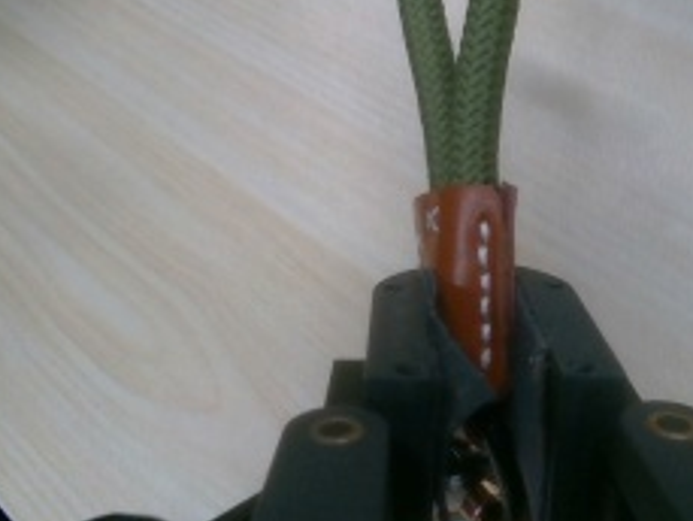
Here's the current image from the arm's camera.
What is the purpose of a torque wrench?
A torque wrench is used to tighten a fastener to a specified torque.
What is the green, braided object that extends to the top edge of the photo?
It appears to be a doubled cord or rope.
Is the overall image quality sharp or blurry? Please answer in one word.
Blurry
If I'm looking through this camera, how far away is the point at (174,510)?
Approximately 16.6 centimetres.
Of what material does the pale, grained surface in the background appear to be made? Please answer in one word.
Wood
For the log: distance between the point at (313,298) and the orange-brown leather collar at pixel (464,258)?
Approximately 7.7 centimetres.
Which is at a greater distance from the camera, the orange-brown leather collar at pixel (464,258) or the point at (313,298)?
The point at (313,298).
